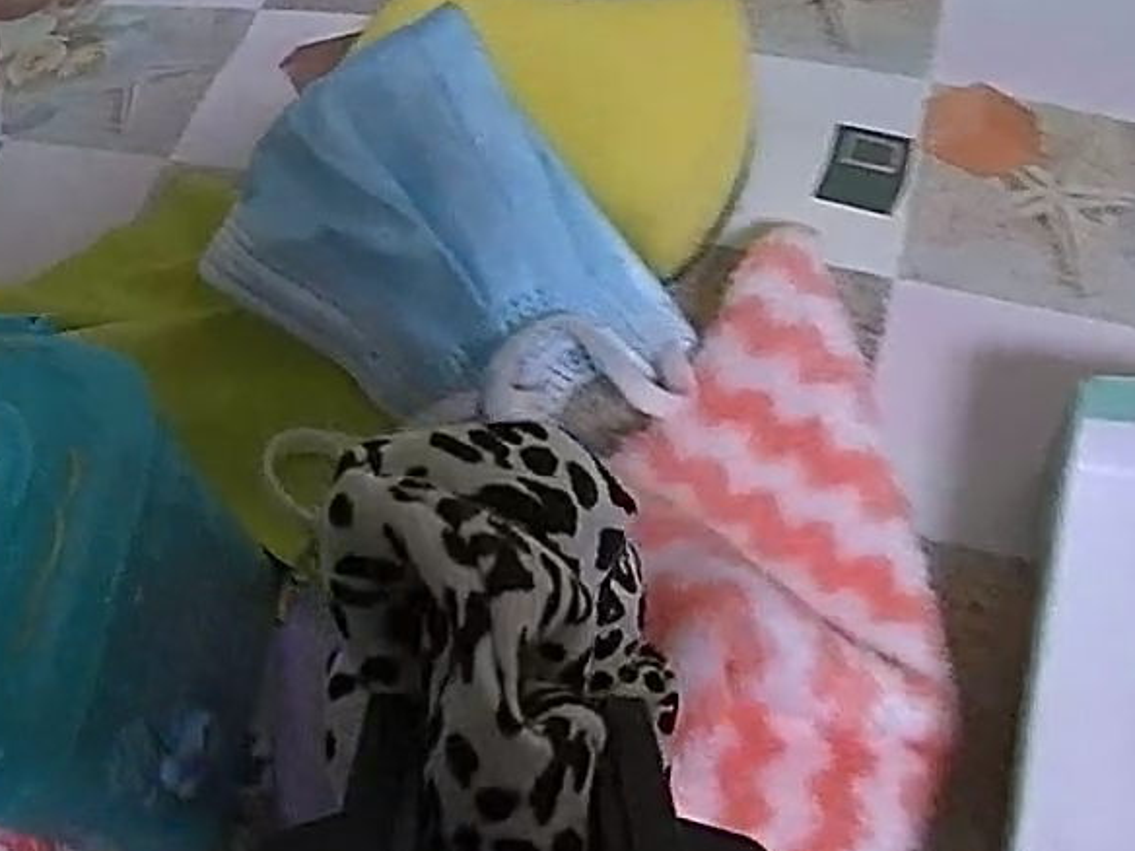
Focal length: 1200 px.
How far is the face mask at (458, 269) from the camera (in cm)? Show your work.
Actual span ~ 6.2 cm
Endpoints: (334, 360), (578, 183)
Span in the image = sqrt((578 - 334)**2 + (360 - 183)**2) = 301 px
Distance = focal length * actual span / span in the image = 1200 * 6.2 / 301 = 24.7 cm
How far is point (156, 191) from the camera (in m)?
0.319
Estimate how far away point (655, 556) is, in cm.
19.5
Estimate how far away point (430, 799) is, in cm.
10.7
